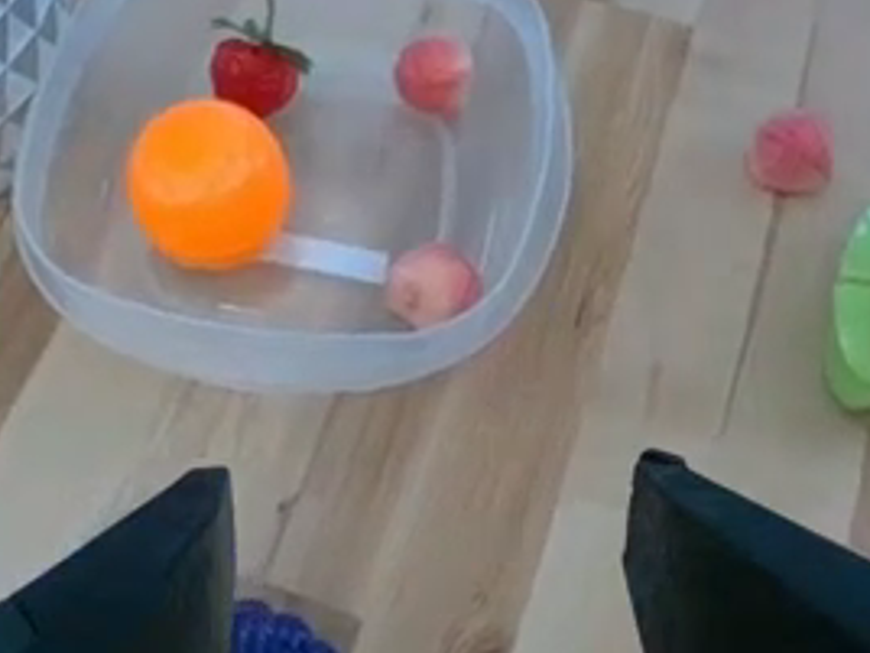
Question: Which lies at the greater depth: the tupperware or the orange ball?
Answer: That would be the tupperware.

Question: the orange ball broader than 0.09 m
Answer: No

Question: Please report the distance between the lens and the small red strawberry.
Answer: The small red strawberry sits about 0.367 m away.

